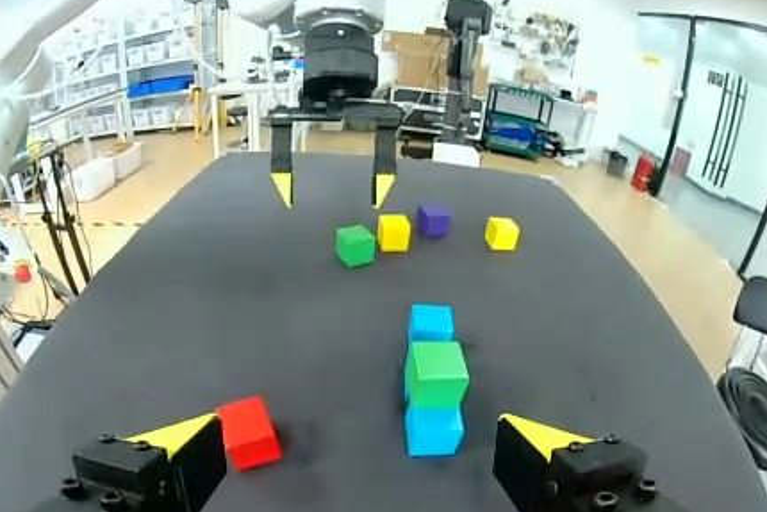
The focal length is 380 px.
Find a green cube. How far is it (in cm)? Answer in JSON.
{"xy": [436, 368], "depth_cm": 20.7}
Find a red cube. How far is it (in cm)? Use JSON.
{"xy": [248, 434], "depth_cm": 19.2}
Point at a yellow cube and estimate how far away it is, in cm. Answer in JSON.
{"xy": [391, 225], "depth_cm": 40.7}
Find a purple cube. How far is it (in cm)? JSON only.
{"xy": [430, 213], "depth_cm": 44.4}
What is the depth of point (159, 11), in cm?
301.0
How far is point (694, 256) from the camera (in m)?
2.316
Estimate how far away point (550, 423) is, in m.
0.244
